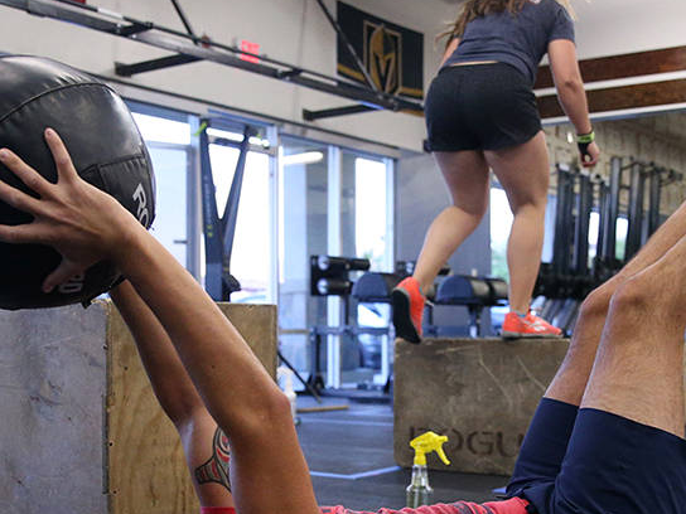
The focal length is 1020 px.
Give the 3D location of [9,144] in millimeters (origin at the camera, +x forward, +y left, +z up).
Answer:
(1343, 419, 140)

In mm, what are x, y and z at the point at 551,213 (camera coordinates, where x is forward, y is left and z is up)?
(13554, -2794, 578)

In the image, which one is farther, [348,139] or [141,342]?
[348,139]

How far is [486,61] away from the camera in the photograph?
3.62 metres

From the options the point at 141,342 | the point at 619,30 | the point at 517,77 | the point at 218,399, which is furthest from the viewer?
the point at 619,30

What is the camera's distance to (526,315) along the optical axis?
12.6ft

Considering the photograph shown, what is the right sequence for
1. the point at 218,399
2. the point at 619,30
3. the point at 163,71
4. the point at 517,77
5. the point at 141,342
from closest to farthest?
the point at 218,399 < the point at 141,342 < the point at 517,77 < the point at 163,71 < the point at 619,30

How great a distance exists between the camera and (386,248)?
11.7m

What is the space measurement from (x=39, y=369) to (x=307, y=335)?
8.14 meters

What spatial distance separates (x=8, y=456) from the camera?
2.55 meters

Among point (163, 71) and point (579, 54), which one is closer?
point (163, 71)

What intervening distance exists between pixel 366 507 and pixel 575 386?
1.55m

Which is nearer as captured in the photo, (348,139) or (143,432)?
(143,432)

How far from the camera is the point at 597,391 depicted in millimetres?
1599

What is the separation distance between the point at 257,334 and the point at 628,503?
1.39 meters

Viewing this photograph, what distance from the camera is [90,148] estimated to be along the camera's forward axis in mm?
1404

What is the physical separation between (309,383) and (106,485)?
6.61 m

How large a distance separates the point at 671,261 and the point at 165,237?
7600 millimetres

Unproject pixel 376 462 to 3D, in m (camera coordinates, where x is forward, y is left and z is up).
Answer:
(4.46, -0.15, -0.91)

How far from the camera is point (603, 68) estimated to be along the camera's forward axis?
35.7ft

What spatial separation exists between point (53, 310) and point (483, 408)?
2.01 meters

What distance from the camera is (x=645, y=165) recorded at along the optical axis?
555 inches

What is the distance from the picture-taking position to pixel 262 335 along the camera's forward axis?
2750mm
